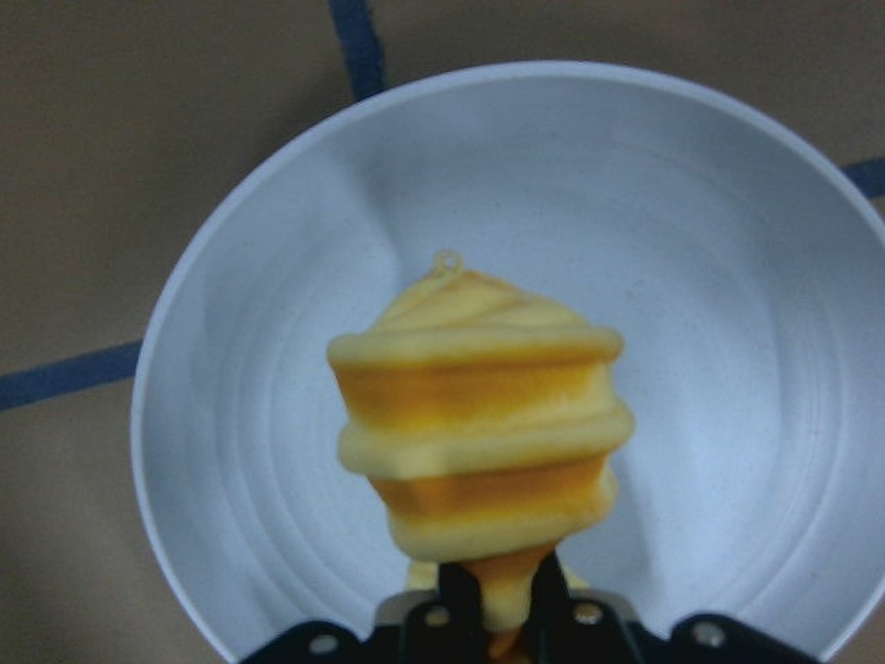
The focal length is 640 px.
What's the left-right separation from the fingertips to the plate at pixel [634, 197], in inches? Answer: Right 1.4 in
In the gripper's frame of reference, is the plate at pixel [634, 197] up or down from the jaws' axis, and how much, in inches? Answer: Up 3.6 in
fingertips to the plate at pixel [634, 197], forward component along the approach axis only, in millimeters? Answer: ~8 mm
